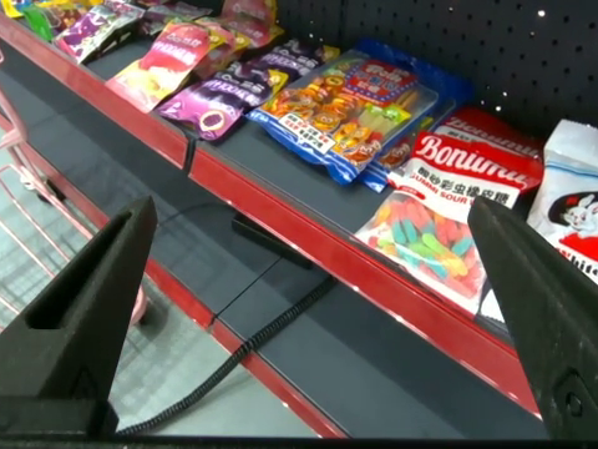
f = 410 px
- 3D distance between the point at (275, 207) and the point at (259, 323): 41 centimeters
- range the point at (162, 64) to the point at (479, 432): 75 centimeters
- range the point at (344, 70) to the point at (172, 288): 57 centimeters
- viewer distance to the point at (349, 106): 48 centimeters
- nearer item, the point at (162, 64) vs the point at (275, 207): the point at (275, 207)
- deeper object, the point at (479, 432) vs the point at (344, 70): the point at (479, 432)
- depth to the point at (259, 323): 80 centimeters
- depth of the point at (172, 288): 86 centimeters
